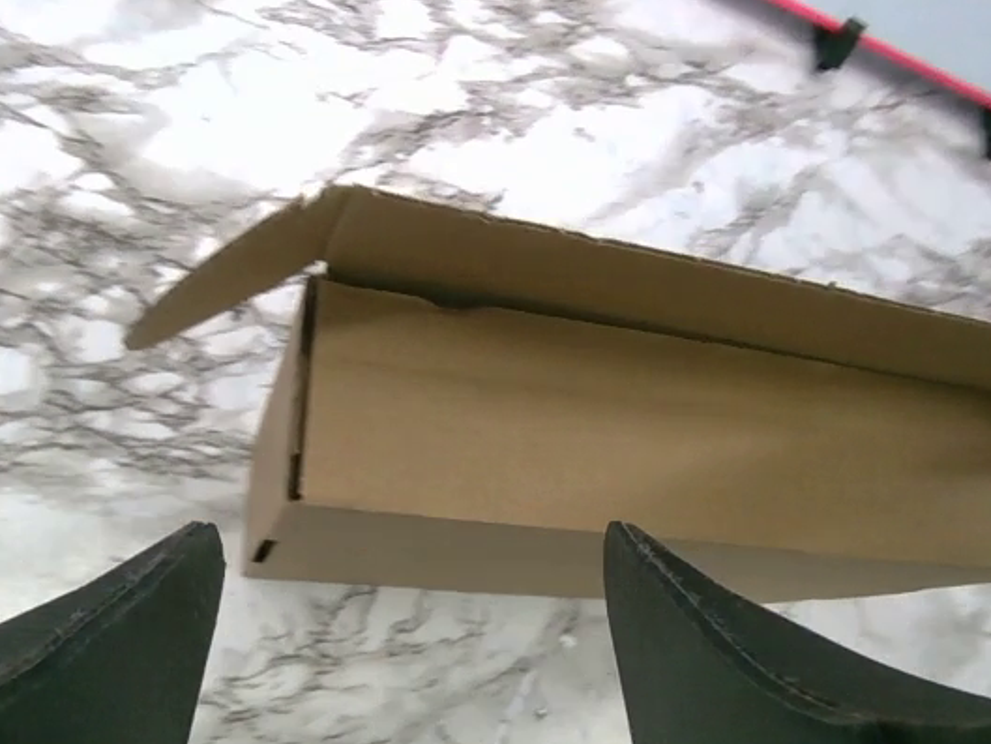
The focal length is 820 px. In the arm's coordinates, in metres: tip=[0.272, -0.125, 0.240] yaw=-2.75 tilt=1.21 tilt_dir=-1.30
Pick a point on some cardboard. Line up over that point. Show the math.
Cardboard: at (549, 381)
Spot straight below the gripper: (267, 637)
Offset right in the picture ≈ 0.051 m
Offset up in the picture ≈ 0.056 m
Picture right, in the arm's axes = (cos(yaw), sin(yaw)) = (cos(-2.75), sin(-2.75)) = (-0.924, -0.382)
Picture up, in the arm's axes = (-sin(yaw), cos(yaw)) = (0.382, -0.924)
Move = offset right · picture right + offset up · picture up = 0.051 · (-0.924, -0.382) + 0.056 · (0.382, -0.924) = (-0.026, -0.071) m
New position = tip + move = (0.272, -0.125) + (-0.026, -0.071) = (0.246, -0.196) m
Distance to move = √((-0.026)² + (-0.071)²) = 0.076 m
Lined up to begin with (within 0.02 m)? 0.076 ≥ 0.02, so no
